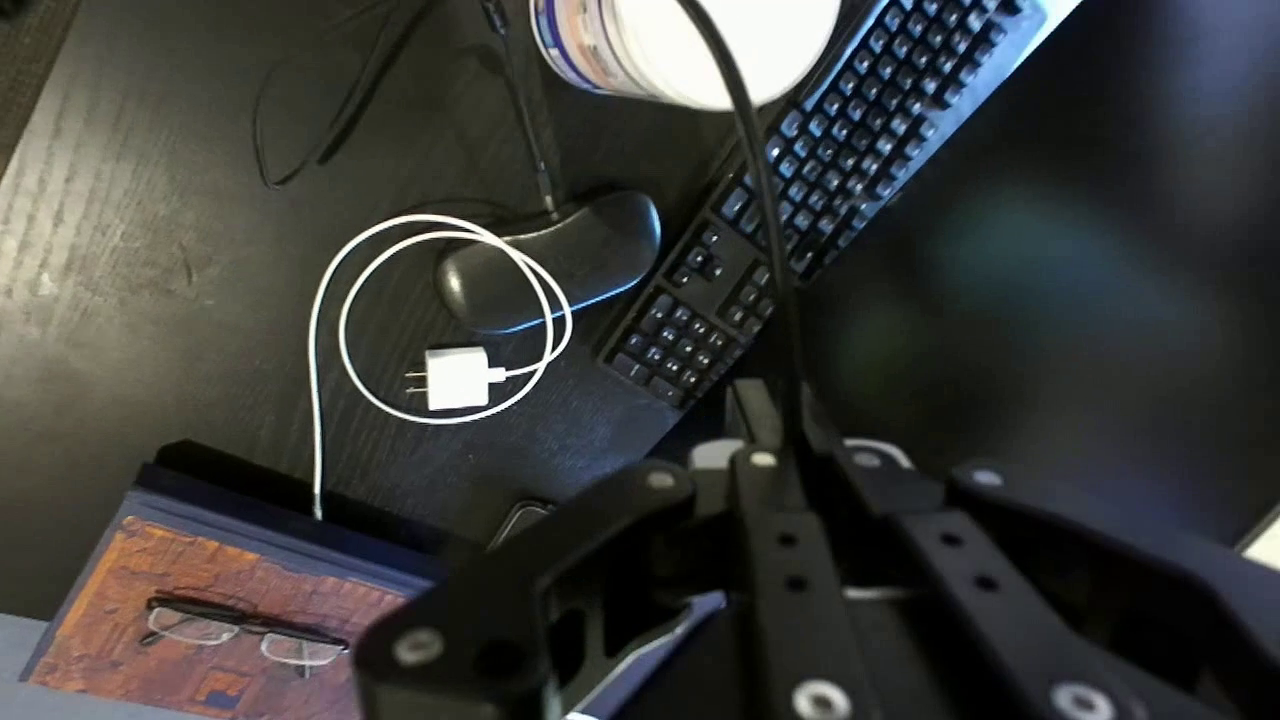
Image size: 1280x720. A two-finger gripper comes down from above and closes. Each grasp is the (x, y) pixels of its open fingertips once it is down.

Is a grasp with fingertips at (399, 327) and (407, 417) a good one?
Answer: No

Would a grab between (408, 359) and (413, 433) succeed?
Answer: No

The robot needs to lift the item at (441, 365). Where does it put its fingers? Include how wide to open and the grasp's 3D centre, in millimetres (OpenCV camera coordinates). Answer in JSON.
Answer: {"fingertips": [[406, 367], [520, 374]], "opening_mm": 87, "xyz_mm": [-138, 7, 566]}

